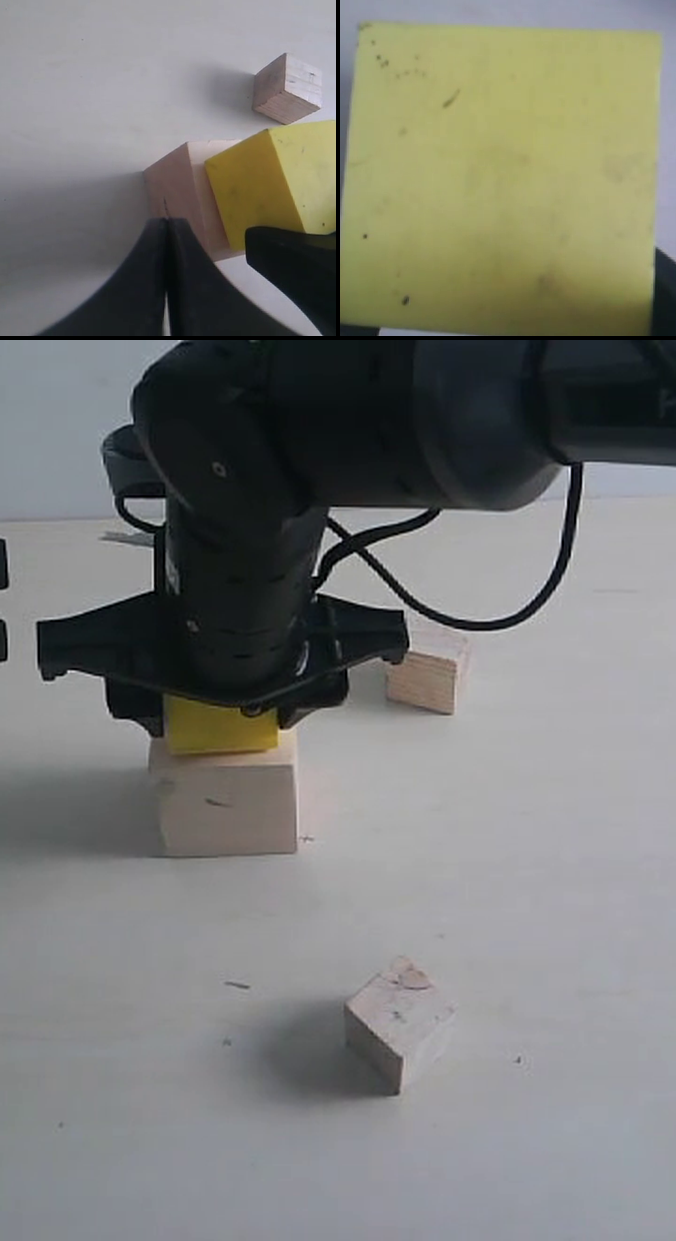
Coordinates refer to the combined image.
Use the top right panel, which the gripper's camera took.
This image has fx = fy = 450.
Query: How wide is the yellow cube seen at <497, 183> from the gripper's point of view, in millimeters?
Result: 57 millimeters.
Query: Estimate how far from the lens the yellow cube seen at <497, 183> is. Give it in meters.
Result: 0.083 meters.
